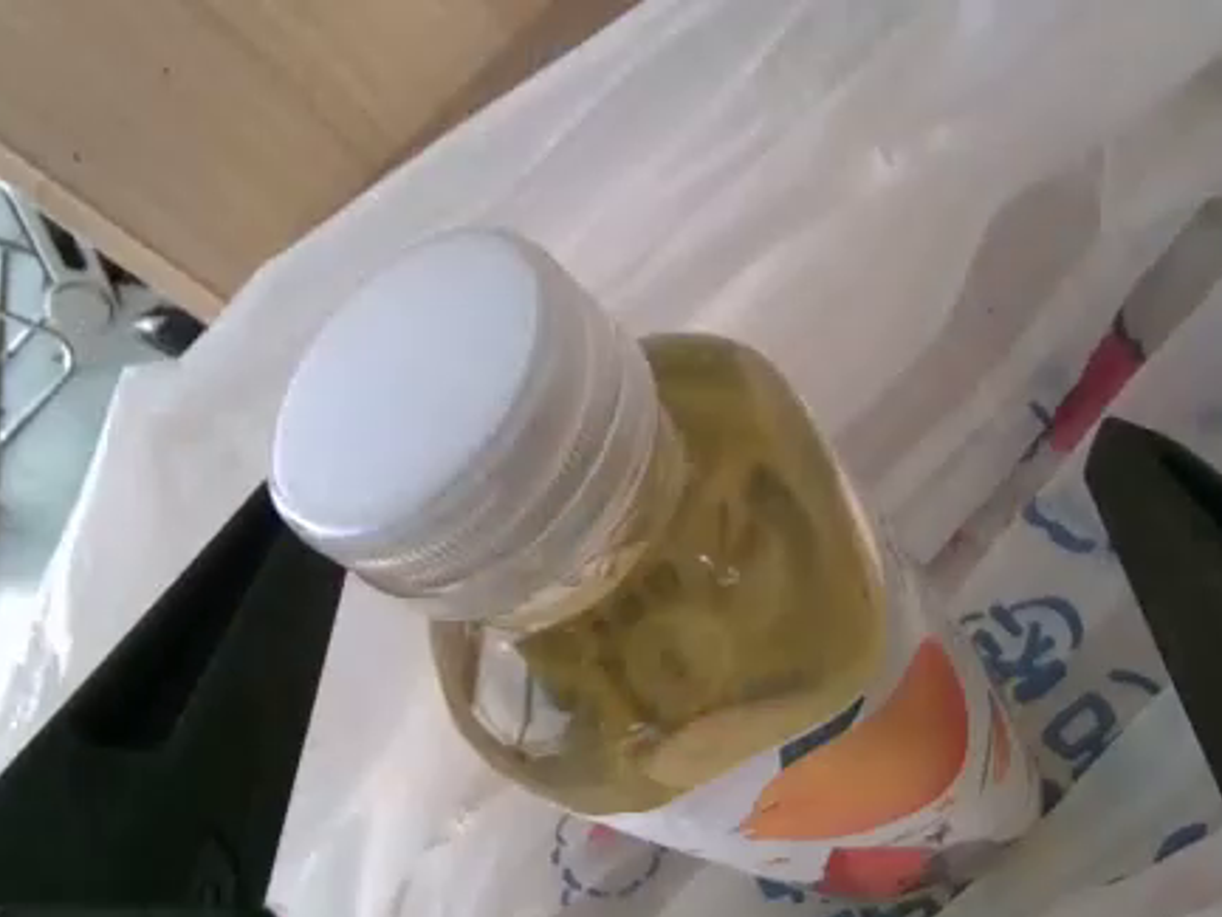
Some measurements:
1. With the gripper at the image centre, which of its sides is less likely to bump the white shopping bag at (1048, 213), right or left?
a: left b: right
a
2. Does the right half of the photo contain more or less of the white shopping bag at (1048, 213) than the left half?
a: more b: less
a
